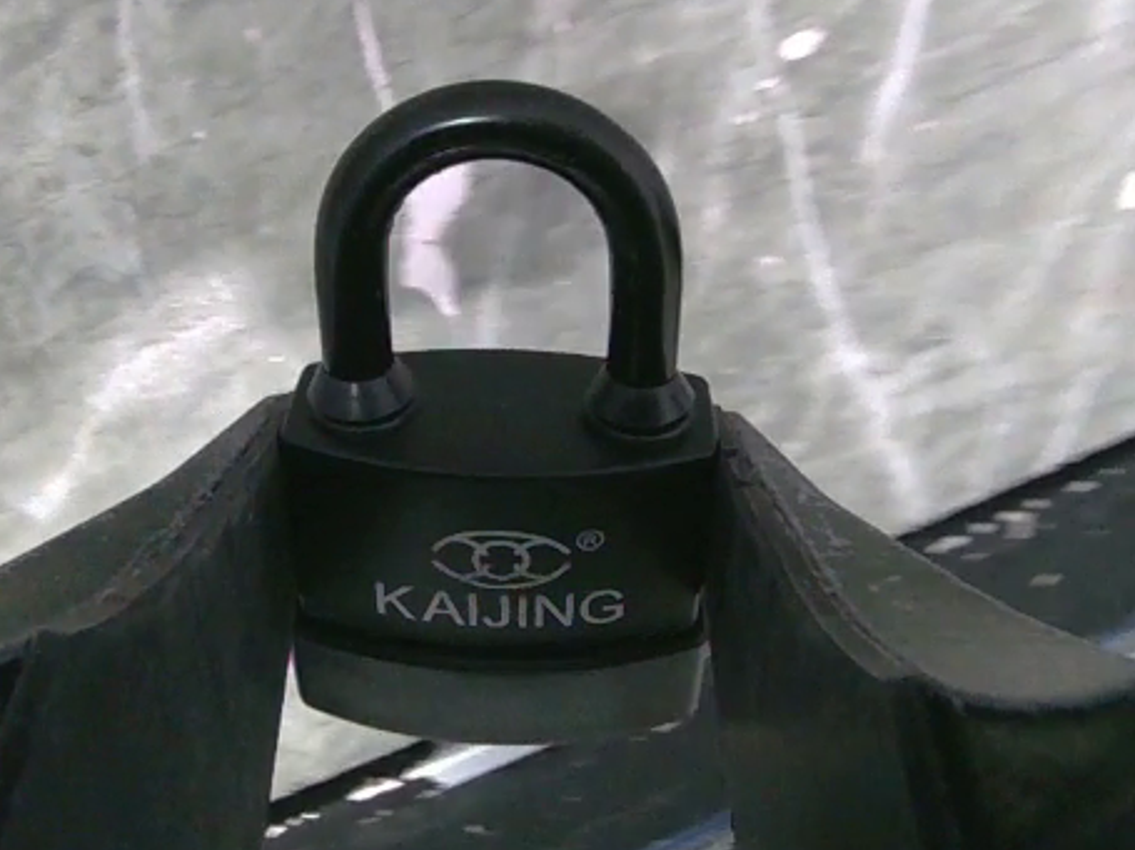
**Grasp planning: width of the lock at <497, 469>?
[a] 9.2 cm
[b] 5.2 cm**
[b]

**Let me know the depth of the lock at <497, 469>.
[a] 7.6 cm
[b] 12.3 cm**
[b]

